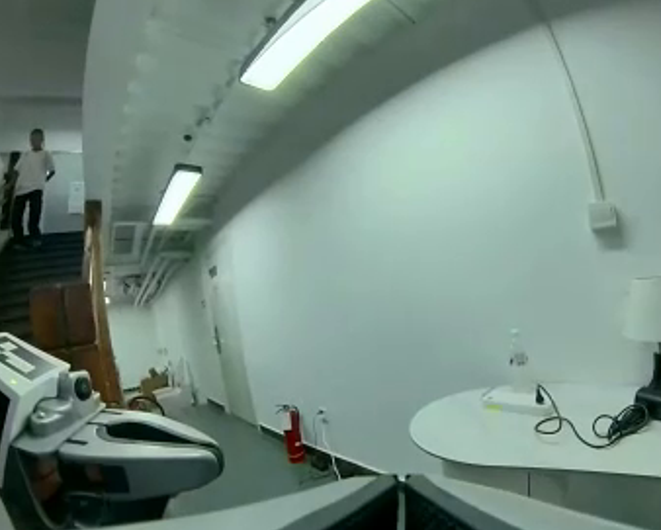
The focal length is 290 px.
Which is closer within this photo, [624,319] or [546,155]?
[624,319]

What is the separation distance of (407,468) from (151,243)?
4005 millimetres

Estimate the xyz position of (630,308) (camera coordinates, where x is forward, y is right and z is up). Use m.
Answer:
(0.556, 0.825, -0.075)

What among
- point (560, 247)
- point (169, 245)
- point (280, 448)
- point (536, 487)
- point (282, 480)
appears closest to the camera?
point (536, 487)

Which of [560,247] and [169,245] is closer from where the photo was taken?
[560,247]

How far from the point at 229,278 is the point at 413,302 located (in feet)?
7.80

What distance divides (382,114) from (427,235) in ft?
2.38

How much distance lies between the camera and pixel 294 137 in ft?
7.25

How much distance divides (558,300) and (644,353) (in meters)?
0.35

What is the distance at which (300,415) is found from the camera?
2.19 m

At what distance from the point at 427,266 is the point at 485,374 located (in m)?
0.54

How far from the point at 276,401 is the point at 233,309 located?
1121mm

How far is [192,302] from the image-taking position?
457.5 cm

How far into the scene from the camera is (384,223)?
4.896ft

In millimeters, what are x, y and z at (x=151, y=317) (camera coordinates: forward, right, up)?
(5215, -3289, -818)

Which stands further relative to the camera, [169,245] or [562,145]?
[169,245]

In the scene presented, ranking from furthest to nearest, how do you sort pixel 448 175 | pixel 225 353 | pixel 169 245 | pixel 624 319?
1. pixel 169 245
2. pixel 225 353
3. pixel 448 175
4. pixel 624 319

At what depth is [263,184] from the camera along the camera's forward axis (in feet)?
8.45

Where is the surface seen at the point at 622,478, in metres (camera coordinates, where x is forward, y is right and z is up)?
(0.271, 0.517, -0.367)

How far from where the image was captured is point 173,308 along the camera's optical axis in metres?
5.17

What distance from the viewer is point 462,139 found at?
1.16 metres

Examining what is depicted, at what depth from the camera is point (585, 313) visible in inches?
29.17

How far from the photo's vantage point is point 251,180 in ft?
9.11
